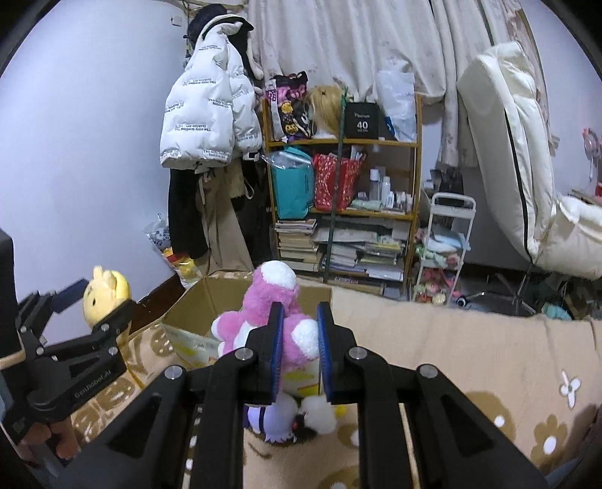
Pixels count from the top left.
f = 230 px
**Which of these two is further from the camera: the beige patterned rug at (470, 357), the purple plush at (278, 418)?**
I'd go with the beige patterned rug.

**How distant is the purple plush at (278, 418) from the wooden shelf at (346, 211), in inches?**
About 36.2 in, straight-line.

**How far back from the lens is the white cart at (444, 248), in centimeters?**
That's 82.5 cm.

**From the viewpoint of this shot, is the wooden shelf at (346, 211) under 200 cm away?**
Yes.

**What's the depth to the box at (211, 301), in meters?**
Close to 0.437 m.

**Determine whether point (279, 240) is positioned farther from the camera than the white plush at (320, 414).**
Yes.

